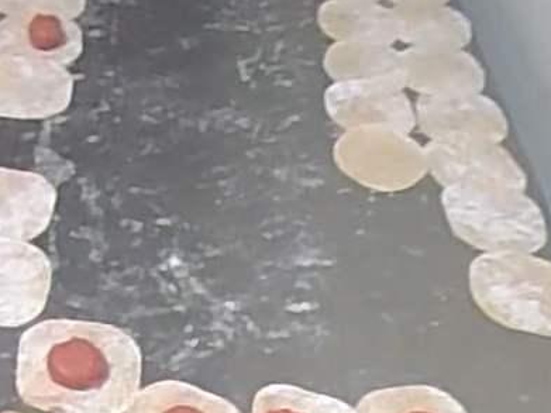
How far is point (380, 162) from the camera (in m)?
0.866
